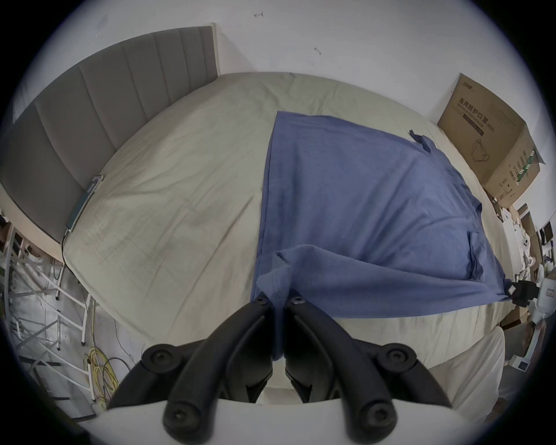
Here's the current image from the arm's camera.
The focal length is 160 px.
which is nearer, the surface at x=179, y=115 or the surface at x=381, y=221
surface at x=381, y=221

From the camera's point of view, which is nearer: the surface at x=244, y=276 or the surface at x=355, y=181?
surface at x=244, y=276

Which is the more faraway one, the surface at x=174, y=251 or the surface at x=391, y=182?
surface at x=391, y=182

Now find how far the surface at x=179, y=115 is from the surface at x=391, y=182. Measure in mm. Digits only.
575

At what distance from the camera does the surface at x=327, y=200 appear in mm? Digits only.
214

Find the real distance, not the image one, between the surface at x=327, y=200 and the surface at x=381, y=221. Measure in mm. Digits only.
85

